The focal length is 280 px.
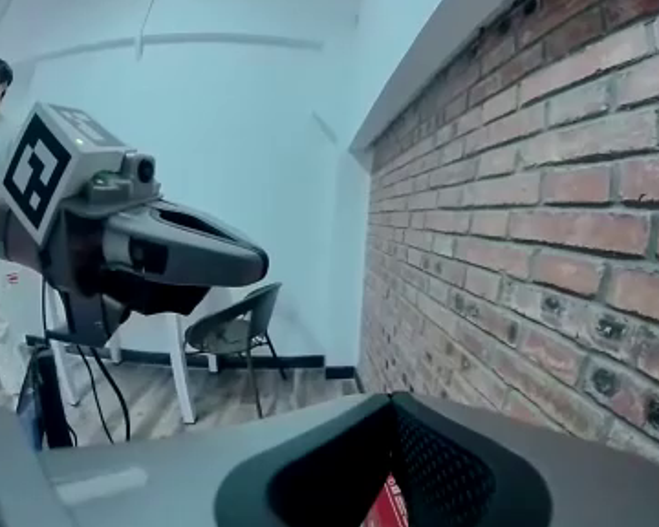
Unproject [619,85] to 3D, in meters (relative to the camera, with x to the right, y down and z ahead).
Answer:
(0.321, -0.215, 0.171)

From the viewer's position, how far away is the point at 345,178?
1562 millimetres

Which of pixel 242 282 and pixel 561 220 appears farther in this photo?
pixel 561 220

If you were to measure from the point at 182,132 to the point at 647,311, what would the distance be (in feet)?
6.687

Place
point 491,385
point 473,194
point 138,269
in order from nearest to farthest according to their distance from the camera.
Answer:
point 138,269 < point 491,385 < point 473,194

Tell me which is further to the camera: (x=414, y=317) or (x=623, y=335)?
(x=414, y=317)

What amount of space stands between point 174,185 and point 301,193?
0.777 m

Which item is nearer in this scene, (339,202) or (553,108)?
(553,108)

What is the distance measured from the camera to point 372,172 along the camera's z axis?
1505 mm

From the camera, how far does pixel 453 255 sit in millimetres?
586

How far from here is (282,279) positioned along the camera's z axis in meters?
1.712

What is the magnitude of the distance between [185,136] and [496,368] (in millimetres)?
1902

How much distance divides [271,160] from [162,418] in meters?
1.528

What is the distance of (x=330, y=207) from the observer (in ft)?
5.376

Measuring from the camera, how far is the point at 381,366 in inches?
45.85

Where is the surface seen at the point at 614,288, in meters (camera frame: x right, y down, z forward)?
(0.308, 0.029, 0.202)

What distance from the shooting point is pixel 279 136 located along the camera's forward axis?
157.4cm

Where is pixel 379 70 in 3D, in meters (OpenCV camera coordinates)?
(0.137, -0.627, 0.774)

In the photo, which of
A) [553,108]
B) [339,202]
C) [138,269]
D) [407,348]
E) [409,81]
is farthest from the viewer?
[339,202]

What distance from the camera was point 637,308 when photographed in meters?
0.170

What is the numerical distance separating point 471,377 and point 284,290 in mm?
1364

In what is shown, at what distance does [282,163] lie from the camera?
1.599m

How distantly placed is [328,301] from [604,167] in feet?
5.069
